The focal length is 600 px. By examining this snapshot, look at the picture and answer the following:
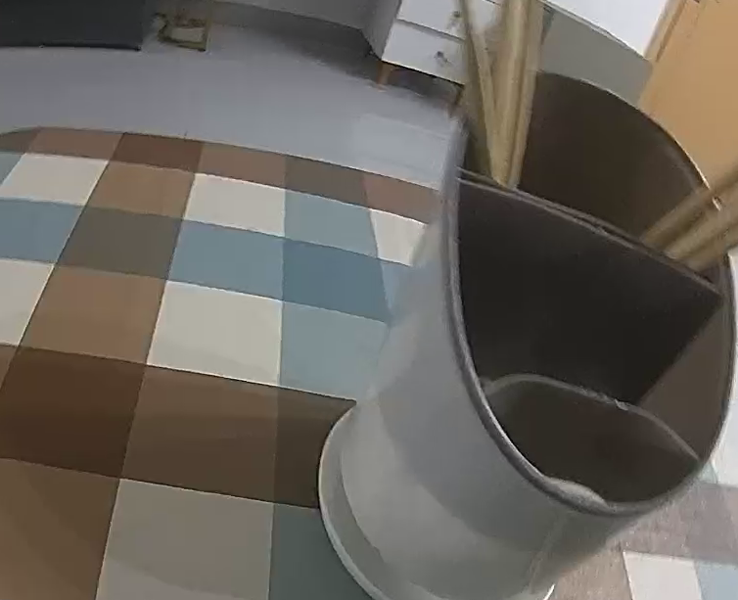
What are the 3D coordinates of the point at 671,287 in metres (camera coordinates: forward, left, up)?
(0.183, -0.101, 0.010)

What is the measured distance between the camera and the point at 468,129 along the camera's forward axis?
0.17 metres

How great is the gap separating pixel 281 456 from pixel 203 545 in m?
0.06

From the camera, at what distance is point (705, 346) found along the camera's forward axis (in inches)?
7.32

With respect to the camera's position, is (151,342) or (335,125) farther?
(335,125)

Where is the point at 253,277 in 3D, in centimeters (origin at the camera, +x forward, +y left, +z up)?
(33.4, 6.4, 1.3)

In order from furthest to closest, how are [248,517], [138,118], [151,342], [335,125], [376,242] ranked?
[335,125], [138,118], [376,242], [151,342], [248,517]

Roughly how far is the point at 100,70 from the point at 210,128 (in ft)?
1.39

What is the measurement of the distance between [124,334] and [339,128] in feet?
4.18

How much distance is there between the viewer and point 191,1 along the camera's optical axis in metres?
1.86

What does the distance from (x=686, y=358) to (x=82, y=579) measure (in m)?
0.23

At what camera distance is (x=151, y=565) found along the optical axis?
190 millimetres

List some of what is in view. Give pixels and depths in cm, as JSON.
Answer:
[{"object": "checked tablecloth", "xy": [75, 420], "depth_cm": 22.5}, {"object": "white utensil holder", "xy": [485, 460], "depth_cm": 14.9}]

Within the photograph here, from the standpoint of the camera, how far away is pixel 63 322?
0.26 metres

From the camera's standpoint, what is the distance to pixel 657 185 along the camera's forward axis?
0.20m

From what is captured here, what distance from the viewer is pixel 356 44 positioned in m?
2.10

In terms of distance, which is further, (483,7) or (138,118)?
(483,7)

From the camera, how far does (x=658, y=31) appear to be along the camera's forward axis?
220.1 centimetres
